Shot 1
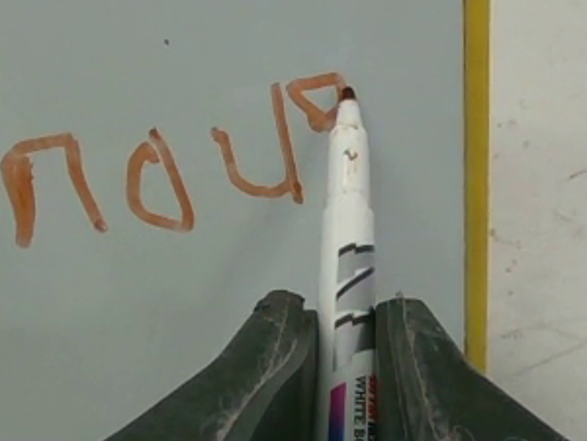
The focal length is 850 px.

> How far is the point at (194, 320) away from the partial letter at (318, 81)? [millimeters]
About 63 millimeters, straight-line.
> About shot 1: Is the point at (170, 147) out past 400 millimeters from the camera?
nope
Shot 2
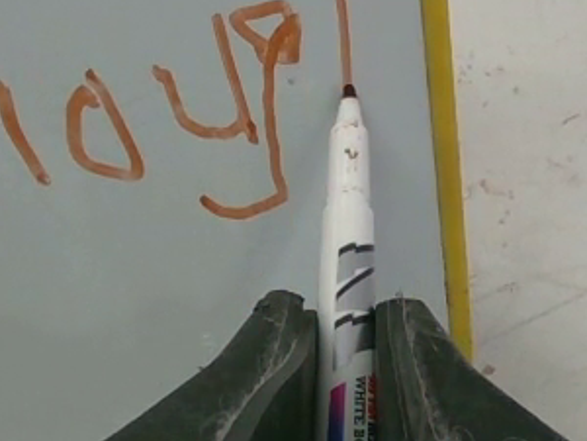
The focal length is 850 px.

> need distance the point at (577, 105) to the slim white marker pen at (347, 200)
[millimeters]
About 215 millimeters.
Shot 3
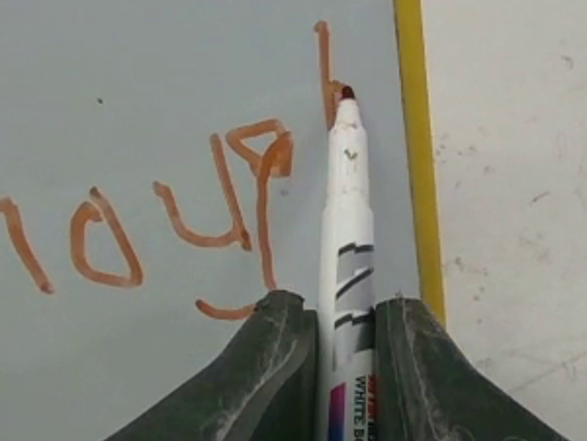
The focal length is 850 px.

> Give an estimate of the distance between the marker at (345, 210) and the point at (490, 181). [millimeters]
Roughly 216 millimeters in a straight line.
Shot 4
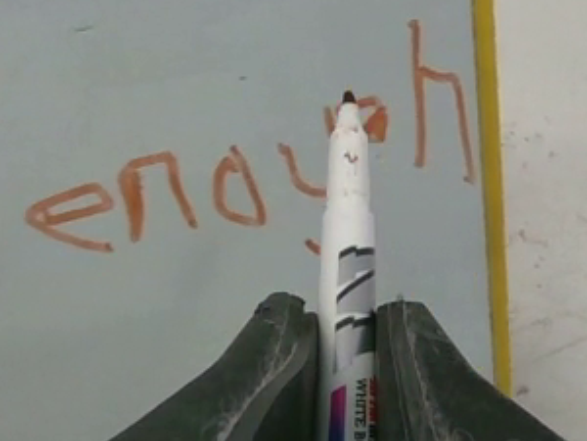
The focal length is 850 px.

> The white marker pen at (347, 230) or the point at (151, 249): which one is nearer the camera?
the white marker pen at (347, 230)
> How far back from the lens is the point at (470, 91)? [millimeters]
It's roughly 218 millimeters from the lens.
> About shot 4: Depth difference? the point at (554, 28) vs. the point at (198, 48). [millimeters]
It's 231 millimeters farther away.
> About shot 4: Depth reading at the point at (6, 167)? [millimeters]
Somewhere near 212 millimeters.
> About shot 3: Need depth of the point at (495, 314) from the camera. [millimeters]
318 millimeters, roughly.
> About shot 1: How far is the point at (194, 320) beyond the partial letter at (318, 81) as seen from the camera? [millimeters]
Roughly 26 millimeters farther from the camera.
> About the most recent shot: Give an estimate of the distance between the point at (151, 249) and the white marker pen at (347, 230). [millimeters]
Estimated: 89 millimeters.
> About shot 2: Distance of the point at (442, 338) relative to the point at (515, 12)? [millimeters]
Estimated: 277 millimeters.
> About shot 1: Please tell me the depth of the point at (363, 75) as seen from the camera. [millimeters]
172 millimeters from the camera.
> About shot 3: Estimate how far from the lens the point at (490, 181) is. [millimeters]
Maybe 352 millimeters.
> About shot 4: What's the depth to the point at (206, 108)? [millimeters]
Approximately 212 millimeters.
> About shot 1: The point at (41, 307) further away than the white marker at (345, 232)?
yep
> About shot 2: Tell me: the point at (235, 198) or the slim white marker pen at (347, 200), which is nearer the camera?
That would be the slim white marker pen at (347, 200).
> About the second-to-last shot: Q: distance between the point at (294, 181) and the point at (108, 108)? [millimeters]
That's roughly 40 millimeters.
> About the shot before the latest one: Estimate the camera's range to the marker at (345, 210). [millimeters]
150 millimeters or so.
